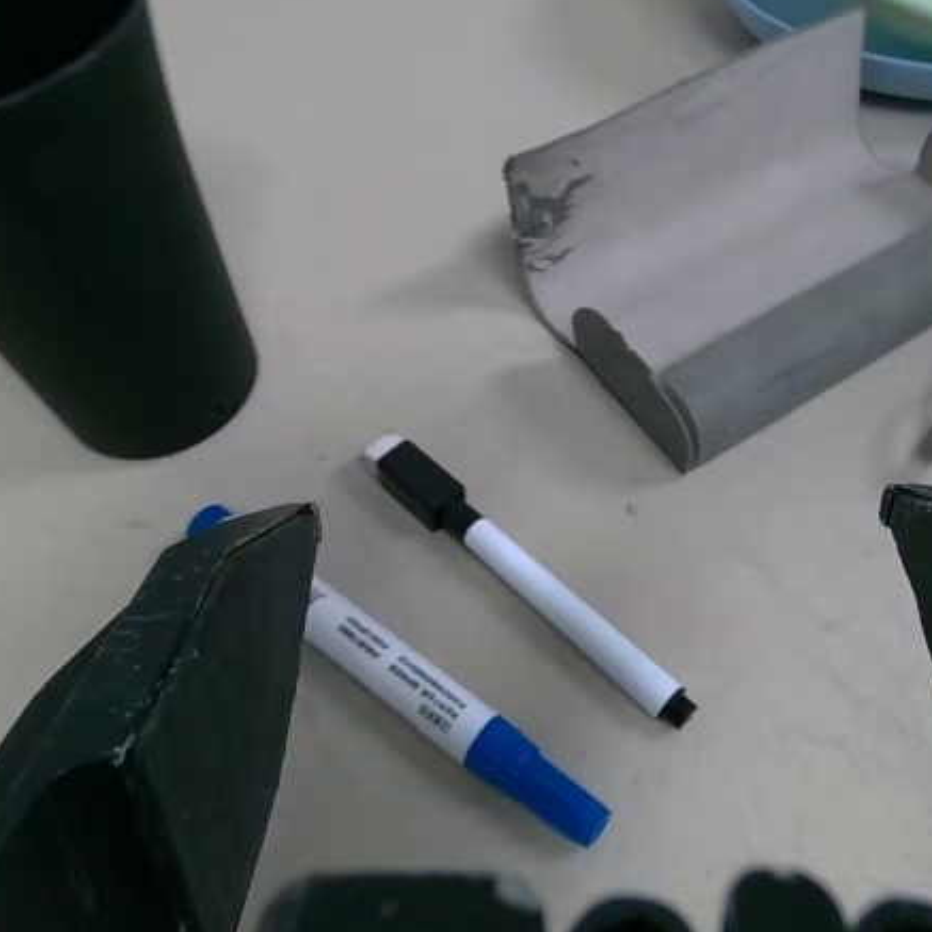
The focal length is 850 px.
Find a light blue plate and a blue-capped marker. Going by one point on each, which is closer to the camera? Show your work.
Light blue plate: at (909, 65), depth ≈ 30.5 cm
Blue-capped marker: at (444, 713), depth ≈ 17.6 cm
Depths: 17.6 < 30.5
Answer: blue-capped marker
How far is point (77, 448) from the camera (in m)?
0.238
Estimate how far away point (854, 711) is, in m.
0.188
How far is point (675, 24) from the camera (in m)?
0.366
